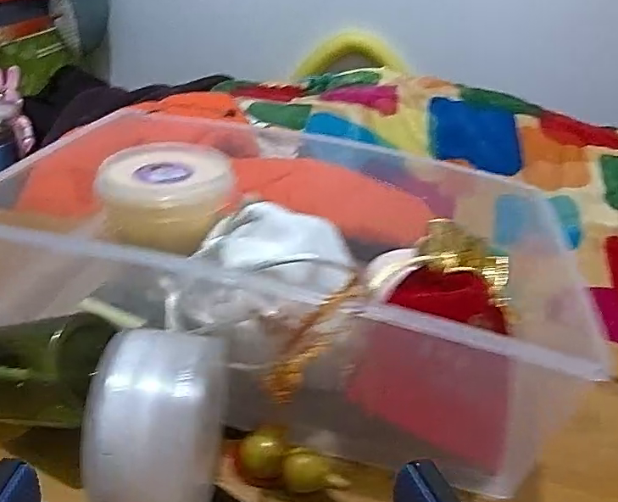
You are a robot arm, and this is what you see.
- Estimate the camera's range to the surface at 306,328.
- 158 mm
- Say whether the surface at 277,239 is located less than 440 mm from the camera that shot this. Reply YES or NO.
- YES
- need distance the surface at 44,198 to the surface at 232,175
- 97 mm
